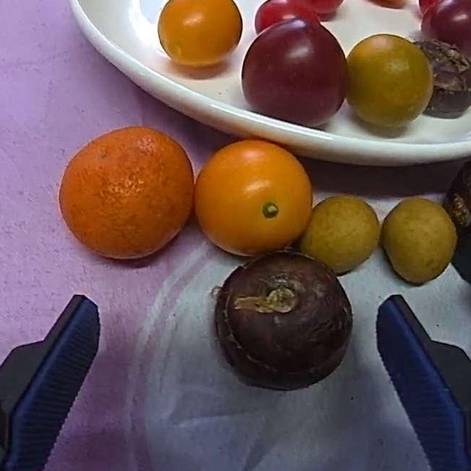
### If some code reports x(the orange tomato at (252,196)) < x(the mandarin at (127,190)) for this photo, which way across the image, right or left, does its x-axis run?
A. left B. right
A

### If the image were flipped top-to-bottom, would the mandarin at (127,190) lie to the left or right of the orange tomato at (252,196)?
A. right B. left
B

